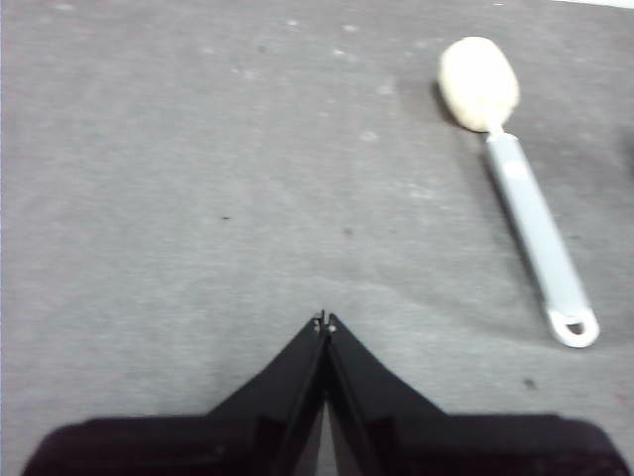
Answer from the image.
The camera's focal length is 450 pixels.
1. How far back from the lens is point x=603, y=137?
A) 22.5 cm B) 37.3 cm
B) 37.3 cm
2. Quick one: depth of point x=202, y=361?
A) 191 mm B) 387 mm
A) 191 mm
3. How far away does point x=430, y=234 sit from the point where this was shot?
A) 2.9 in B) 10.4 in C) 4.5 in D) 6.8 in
B) 10.4 in
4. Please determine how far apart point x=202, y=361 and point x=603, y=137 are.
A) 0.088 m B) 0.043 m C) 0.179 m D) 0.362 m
D) 0.362 m
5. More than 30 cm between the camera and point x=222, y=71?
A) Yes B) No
A) Yes
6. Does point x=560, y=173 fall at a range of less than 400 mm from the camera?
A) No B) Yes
B) Yes
